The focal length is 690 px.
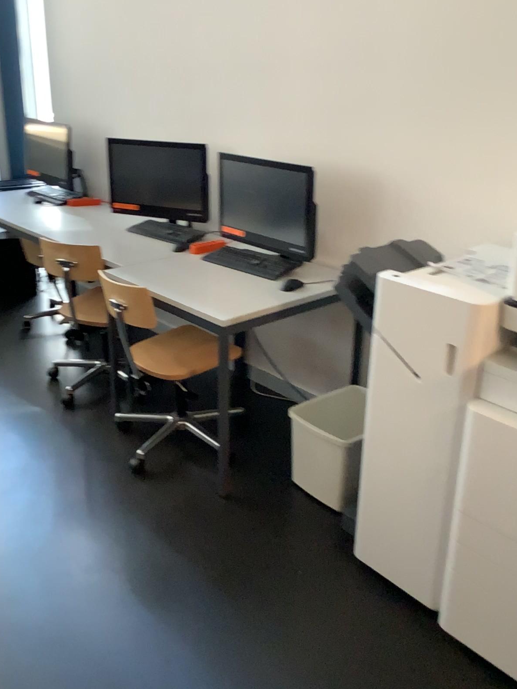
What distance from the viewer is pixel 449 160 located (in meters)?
2.48

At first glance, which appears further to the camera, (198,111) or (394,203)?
(198,111)

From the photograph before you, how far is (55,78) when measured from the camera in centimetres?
462

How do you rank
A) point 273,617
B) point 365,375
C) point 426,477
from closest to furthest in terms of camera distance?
1. point 426,477
2. point 273,617
3. point 365,375

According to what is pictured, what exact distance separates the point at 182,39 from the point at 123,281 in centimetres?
144

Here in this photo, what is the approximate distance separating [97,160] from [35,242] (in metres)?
1.10

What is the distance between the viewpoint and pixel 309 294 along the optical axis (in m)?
2.64

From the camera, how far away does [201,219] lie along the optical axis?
3.57m

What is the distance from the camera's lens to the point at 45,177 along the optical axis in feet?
14.3

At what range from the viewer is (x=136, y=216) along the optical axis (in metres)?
3.81

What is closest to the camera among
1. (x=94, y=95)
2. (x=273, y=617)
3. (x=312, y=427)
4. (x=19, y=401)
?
(x=273, y=617)

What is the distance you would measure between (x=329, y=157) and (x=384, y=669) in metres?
1.94

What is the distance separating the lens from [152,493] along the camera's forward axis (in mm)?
2689

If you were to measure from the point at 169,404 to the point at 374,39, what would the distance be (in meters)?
1.78

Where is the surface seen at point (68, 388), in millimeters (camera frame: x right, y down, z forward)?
(-943, 219, 3426)

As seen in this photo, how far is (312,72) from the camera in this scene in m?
2.85

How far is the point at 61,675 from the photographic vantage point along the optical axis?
1.90m

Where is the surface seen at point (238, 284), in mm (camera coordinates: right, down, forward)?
(-84, -243, 2787)

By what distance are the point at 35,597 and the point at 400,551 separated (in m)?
1.13

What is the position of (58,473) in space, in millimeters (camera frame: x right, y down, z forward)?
(-802, 517, 2789)

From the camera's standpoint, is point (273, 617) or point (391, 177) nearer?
point (273, 617)

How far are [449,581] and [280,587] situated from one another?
1.80 ft

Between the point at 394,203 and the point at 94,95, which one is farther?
the point at 94,95
